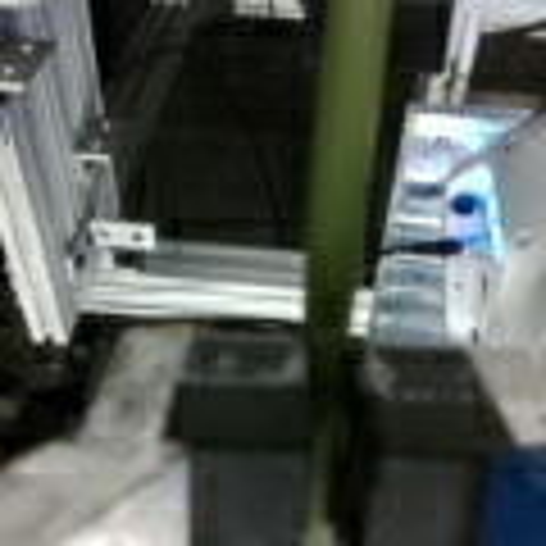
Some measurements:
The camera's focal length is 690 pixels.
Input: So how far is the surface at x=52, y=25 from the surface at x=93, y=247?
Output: Just about 0.17 m.
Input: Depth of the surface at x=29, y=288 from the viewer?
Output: I'd say 0.47 m.
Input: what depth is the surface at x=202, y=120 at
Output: I'd estimate 1.63 m.
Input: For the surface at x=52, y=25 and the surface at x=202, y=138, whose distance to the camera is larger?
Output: I'd go with the surface at x=202, y=138.
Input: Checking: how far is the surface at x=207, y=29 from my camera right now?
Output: Its depth is about 1.30 m.
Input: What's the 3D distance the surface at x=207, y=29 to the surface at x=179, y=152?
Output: About 0.43 m.
